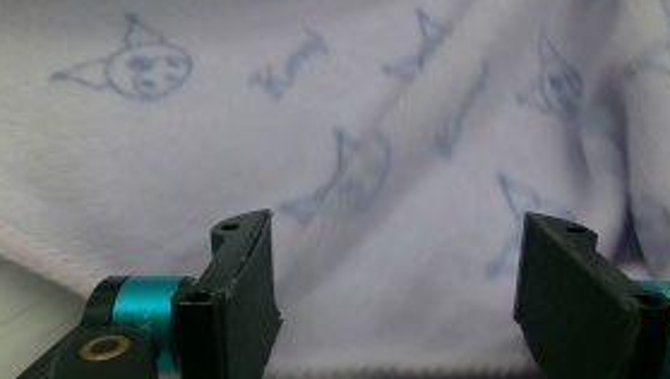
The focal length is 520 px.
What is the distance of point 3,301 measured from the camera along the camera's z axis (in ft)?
0.32

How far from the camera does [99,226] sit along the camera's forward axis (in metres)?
0.09

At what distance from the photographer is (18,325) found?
97mm

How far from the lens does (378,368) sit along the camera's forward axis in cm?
10.7

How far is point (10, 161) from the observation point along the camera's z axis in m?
0.11

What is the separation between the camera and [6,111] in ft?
0.34

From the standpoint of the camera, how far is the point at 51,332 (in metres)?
0.10

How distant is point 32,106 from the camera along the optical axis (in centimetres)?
10.2

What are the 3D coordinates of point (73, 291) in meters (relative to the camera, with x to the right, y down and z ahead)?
(-0.048, 0.019, 0.095)

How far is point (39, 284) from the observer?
0.10 metres
